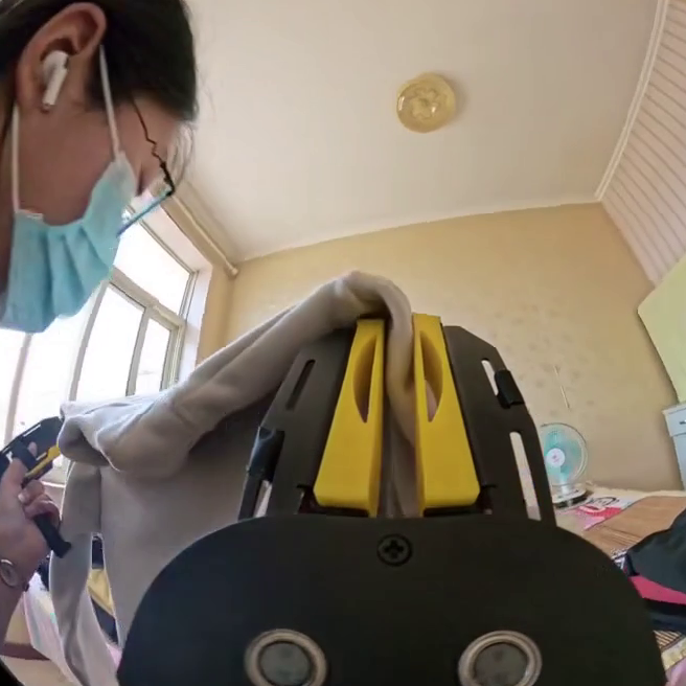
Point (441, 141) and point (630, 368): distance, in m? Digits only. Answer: 2.62
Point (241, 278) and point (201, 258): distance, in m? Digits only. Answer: 0.56
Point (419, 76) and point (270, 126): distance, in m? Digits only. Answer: 1.27
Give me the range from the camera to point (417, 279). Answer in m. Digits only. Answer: 2.66
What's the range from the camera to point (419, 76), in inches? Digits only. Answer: 60
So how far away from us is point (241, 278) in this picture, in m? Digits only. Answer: 3.39
